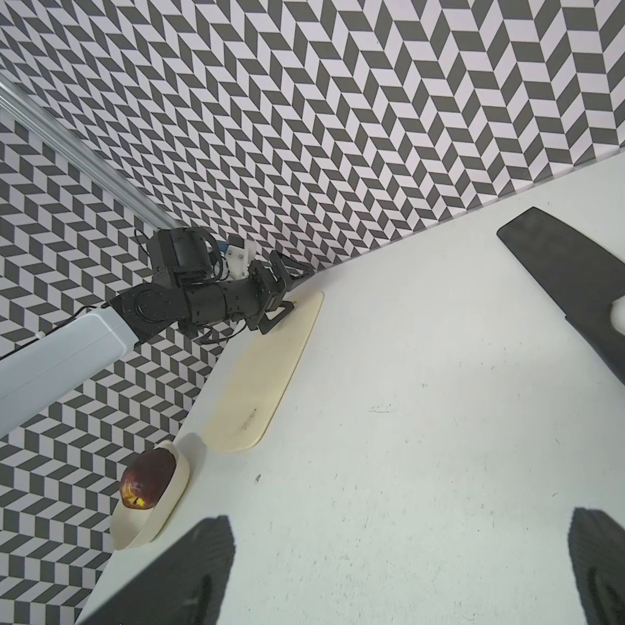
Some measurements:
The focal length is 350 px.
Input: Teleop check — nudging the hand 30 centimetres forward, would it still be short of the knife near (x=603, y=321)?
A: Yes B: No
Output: B
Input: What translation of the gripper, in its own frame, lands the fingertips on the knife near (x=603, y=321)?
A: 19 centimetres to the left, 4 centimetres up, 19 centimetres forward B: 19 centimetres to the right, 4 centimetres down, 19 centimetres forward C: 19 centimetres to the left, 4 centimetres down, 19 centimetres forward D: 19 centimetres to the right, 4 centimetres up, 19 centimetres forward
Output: B
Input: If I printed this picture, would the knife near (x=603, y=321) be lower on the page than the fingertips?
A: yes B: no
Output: B
